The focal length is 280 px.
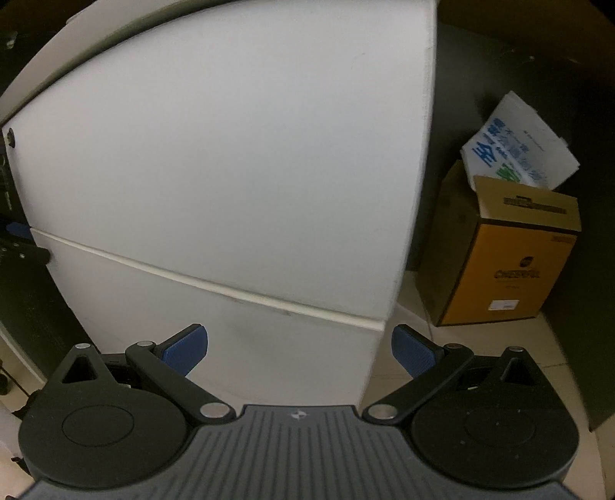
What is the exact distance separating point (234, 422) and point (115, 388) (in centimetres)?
3.2

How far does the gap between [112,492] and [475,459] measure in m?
0.06

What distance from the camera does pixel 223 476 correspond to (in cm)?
4.1

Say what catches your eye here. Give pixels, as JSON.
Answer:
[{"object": "white printed pack", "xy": [519, 150]}, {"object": "orange cardboard box", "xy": [511, 270]}]

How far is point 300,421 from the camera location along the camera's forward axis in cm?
5.6

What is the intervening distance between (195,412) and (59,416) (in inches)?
1.31

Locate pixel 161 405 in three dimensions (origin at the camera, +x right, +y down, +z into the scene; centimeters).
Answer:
(-3.0, 3.1, 5.7)

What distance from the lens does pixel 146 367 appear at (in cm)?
7.6

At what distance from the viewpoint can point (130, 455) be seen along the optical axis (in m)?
0.04

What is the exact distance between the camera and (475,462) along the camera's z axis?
38 millimetres

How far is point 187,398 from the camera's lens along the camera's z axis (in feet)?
0.21

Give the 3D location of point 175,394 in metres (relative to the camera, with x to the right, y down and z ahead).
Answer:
(-0.029, 0.031, 0.065)

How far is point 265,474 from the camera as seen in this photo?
1.65 inches

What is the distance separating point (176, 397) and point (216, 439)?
0.065 ft

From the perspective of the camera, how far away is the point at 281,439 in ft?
0.17
